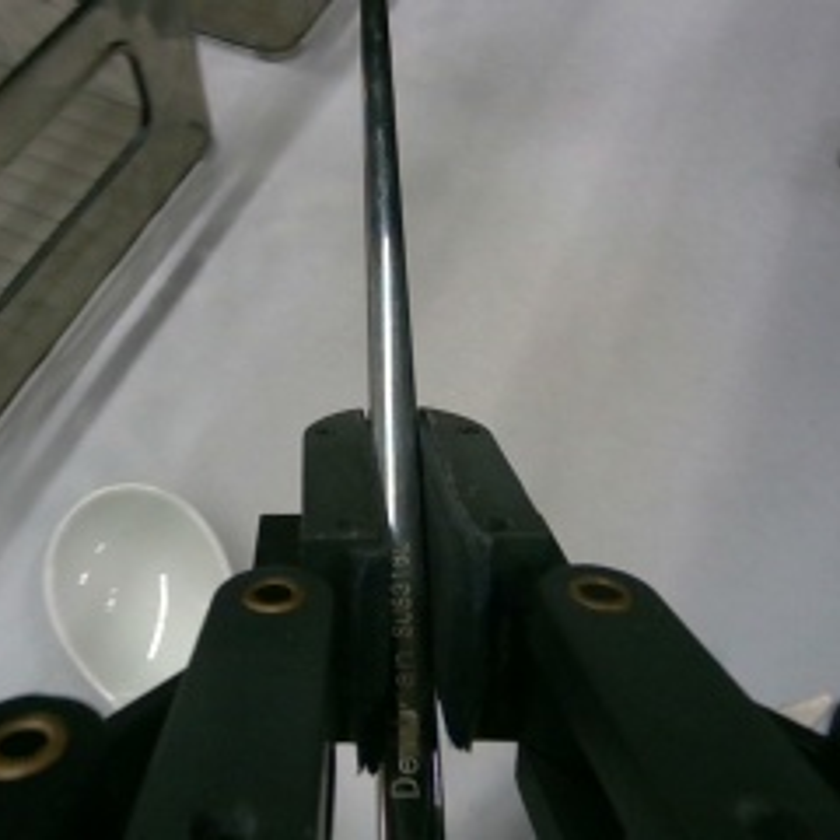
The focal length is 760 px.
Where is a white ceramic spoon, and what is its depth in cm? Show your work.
Location: (127, 586)
Endpoints: (67, 648), (200, 515)
Size in the image = sqrt((200 - 67)**2 + (648 - 515)**2) = 188 px
Actual size ~ 4.4 cm
Distance from the camera = focal length * actual size / size in the image = 760 * 4.4 / 188 = 17.8 cm
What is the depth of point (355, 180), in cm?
25.5
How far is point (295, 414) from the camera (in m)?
0.214
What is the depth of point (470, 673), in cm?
7.6
